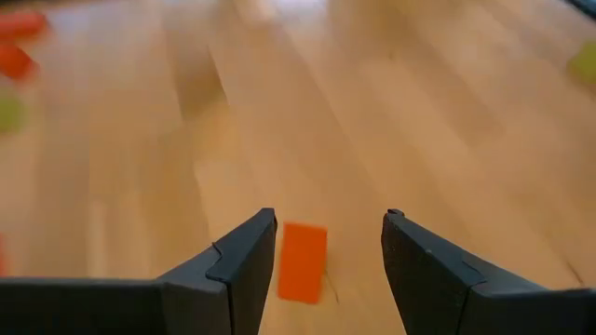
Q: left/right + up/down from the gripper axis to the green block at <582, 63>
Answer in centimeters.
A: Go 27.9 cm right and 5.4 cm up.
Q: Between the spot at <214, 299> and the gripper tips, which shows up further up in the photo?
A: The gripper tips are further up in the photo.
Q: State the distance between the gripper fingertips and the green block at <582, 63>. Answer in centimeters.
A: My estimate: 36.6 cm.
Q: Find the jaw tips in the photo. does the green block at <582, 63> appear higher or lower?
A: In the photo, the green block at <582, 63> appears higher than the jaw tips.
